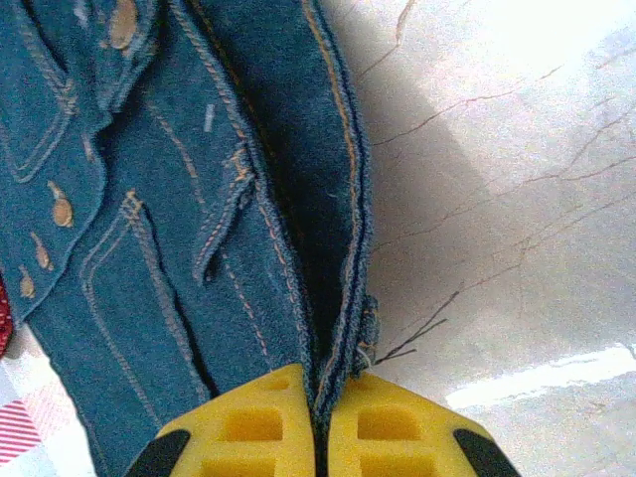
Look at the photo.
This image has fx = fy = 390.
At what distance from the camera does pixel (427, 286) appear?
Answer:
11.3 centimeters
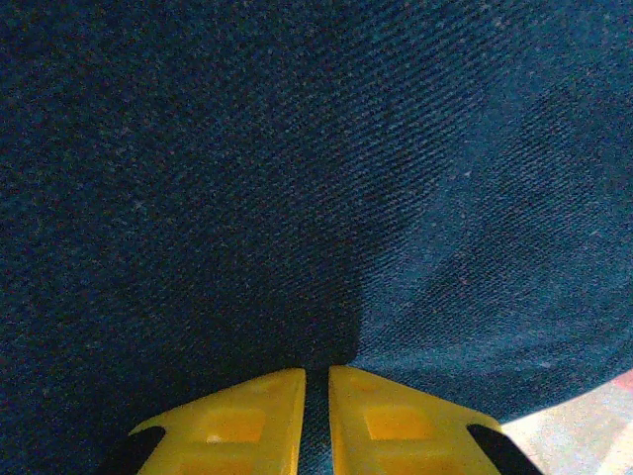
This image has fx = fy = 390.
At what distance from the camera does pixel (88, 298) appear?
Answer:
7.3 centimeters
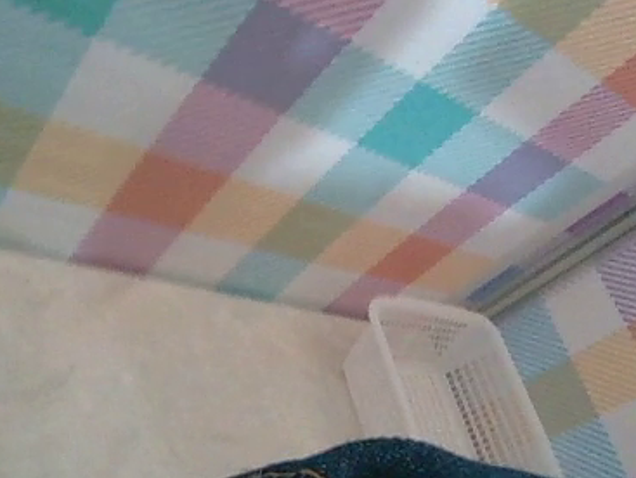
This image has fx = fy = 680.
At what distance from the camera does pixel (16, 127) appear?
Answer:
54.2 centimeters
